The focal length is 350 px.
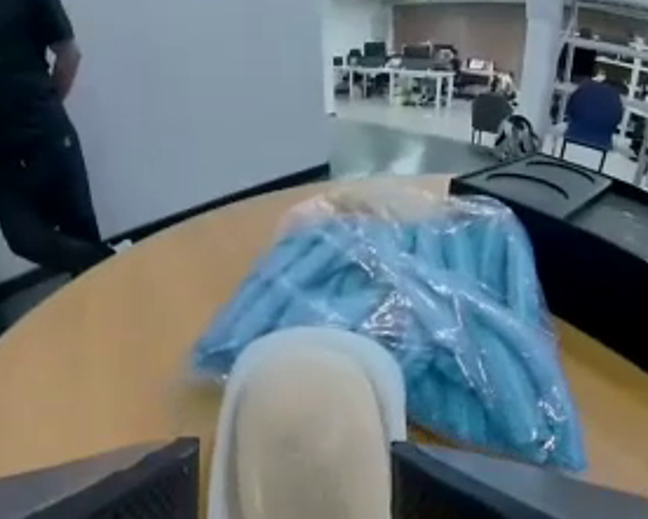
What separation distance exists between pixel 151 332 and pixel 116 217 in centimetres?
165.1

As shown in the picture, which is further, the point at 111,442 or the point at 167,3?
the point at 167,3

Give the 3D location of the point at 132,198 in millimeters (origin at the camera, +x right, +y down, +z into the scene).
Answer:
(-971, -316, 1649)

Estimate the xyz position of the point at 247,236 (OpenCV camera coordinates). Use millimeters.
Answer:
(-84, -26, 384)

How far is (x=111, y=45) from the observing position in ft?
4.364

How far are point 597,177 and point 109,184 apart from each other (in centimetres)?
183.0

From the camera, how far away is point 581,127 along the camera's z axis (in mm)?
2218

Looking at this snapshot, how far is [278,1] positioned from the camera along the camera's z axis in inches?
73.36

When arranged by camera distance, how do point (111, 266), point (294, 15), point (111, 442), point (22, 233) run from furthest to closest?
point (294, 15) > point (22, 233) > point (111, 266) > point (111, 442)

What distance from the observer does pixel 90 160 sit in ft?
4.738

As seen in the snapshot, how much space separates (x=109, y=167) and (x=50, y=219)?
0.567 meters

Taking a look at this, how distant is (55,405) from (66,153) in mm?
1119

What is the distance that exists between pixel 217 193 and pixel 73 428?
6.367 ft

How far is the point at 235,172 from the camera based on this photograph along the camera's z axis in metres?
2.060

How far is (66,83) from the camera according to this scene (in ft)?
3.183

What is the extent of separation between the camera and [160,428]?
19.8 centimetres

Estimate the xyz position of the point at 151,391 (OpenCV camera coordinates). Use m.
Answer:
(-0.119, 0.092, 0.221)

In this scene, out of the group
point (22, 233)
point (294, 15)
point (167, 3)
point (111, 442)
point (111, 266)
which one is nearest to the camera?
point (111, 442)

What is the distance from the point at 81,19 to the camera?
118.8 cm

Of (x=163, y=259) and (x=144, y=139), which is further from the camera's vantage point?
(x=144, y=139)

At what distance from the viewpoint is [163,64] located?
1.538m

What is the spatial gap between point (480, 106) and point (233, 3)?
2617 millimetres
